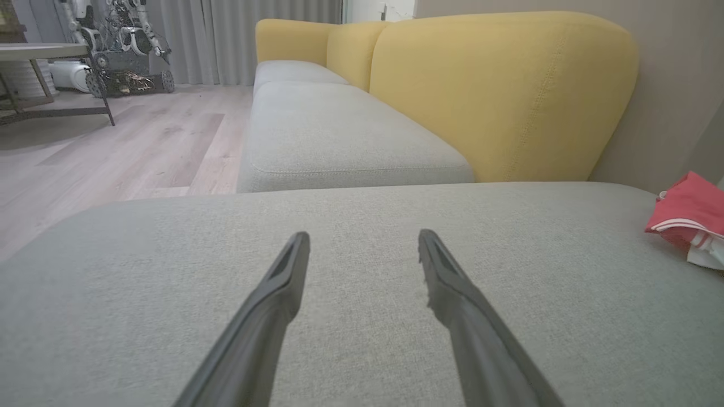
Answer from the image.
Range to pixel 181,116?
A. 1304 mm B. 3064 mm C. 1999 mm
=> C
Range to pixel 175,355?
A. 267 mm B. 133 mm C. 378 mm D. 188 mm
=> D
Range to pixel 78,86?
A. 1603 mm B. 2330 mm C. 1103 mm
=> B
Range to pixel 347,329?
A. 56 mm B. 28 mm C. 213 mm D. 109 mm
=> C
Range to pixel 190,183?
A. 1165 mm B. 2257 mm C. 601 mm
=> A
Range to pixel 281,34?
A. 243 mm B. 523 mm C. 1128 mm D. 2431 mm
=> D
